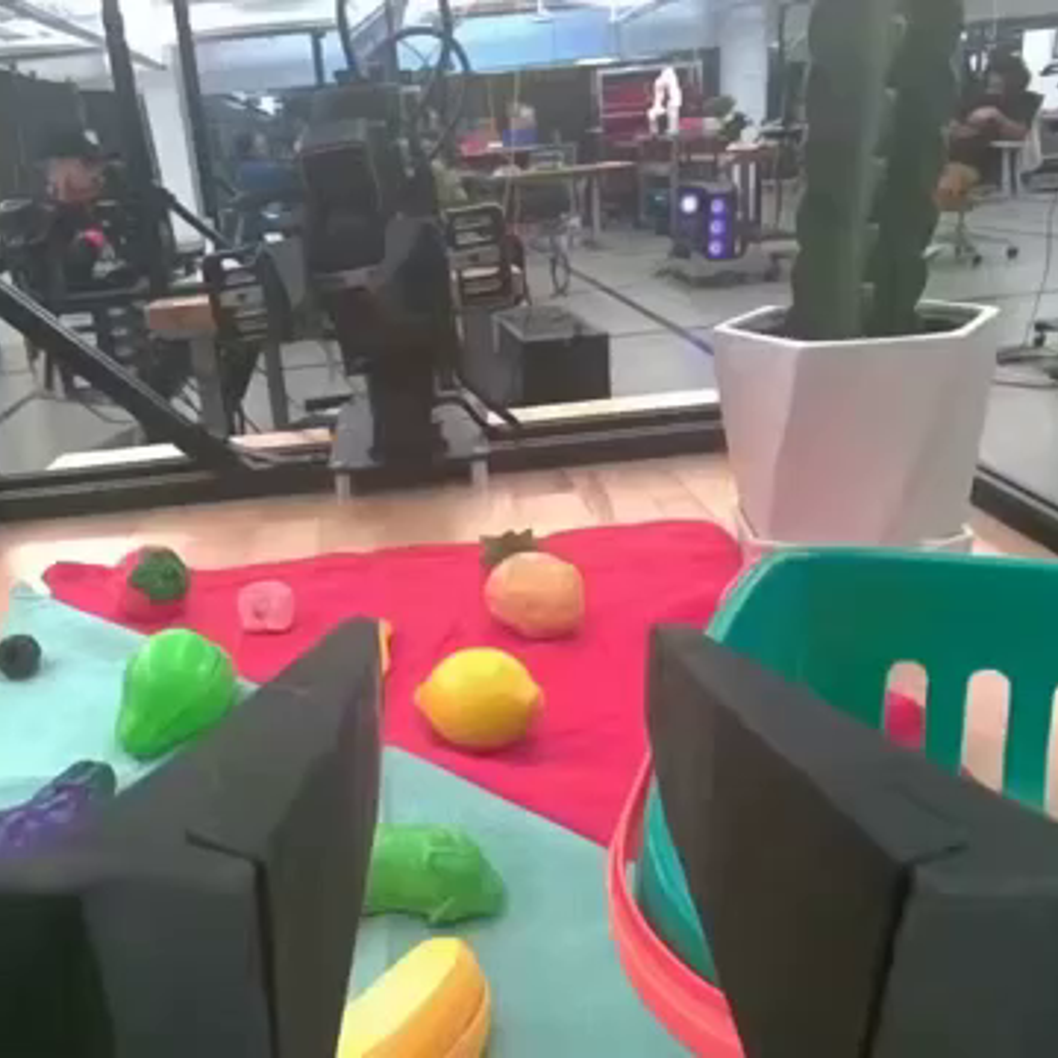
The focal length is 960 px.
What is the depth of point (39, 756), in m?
0.44
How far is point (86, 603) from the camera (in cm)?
58.5
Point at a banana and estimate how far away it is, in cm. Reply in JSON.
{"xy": [415, 1015], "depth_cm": 25.9}
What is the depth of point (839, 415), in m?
0.48
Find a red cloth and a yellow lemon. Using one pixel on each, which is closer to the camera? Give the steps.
Red cloth: at (656, 568), depth ≈ 56.7 cm
Yellow lemon: at (480, 695), depth ≈ 40.4 cm
Comparison: 40.4 < 56.7
Answer: yellow lemon
